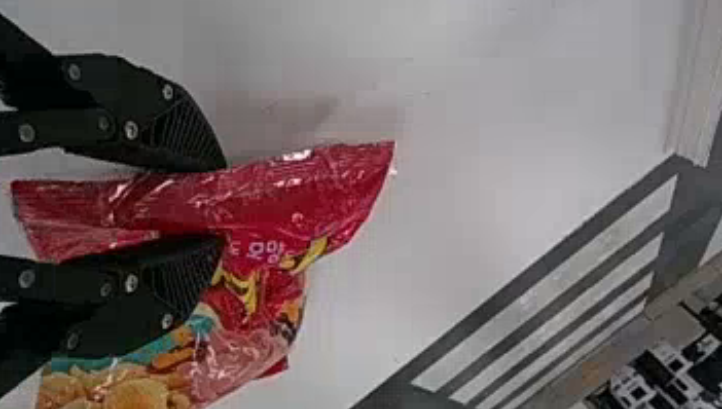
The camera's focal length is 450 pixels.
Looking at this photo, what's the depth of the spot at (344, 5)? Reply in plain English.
Seen from the camera, the spot at (344, 5) lies at a depth of 0.23 m.
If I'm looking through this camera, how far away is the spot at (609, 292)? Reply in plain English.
Looking through the camera, the spot at (609, 292) is about 4.10 m away.
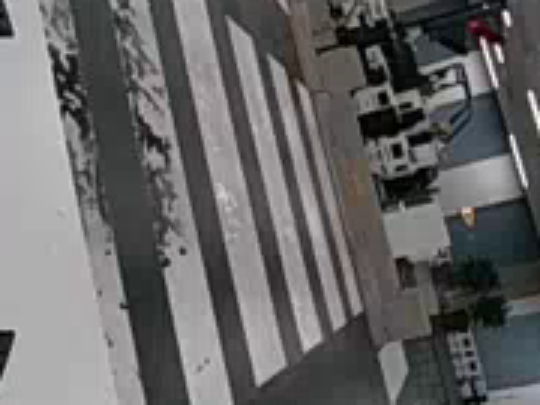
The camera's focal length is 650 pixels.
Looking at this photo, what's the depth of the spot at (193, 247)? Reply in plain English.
Seen from the camera, the spot at (193, 247) lies at a depth of 2.82 m.
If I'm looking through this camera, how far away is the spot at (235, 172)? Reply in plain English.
Looking through the camera, the spot at (235, 172) is about 3.64 m away.
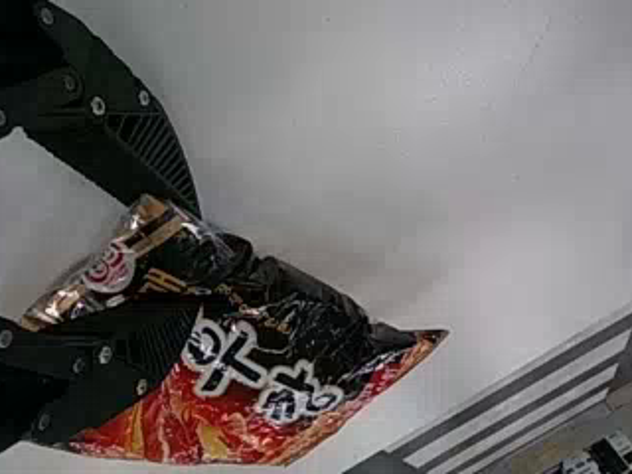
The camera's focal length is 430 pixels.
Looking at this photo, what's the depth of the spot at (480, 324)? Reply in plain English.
Seen from the camera, the spot at (480, 324) lies at a depth of 0.42 m.
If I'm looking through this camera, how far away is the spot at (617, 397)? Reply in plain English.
Looking through the camera, the spot at (617, 397) is about 5.23 m away.
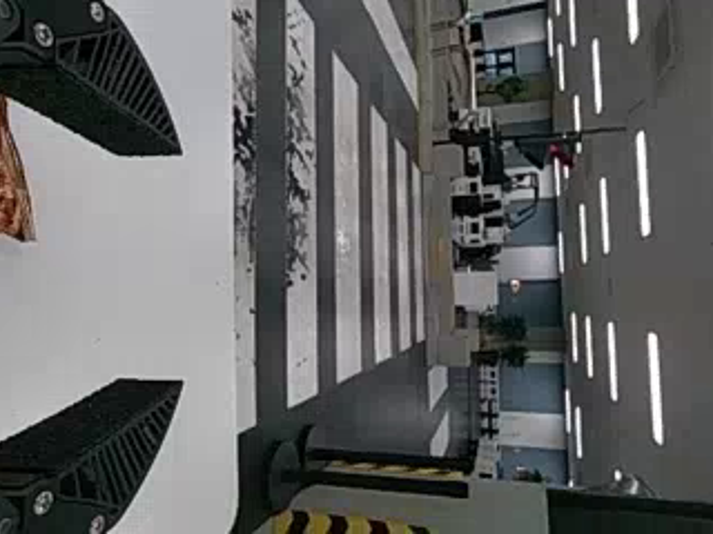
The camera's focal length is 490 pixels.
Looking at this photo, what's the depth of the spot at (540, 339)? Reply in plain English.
Seen from the camera, the spot at (540, 339) lies at a depth of 13.79 m.
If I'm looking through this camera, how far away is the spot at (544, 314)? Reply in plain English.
Looking through the camera, the spot at (544, 314) is about 13.73 m away.
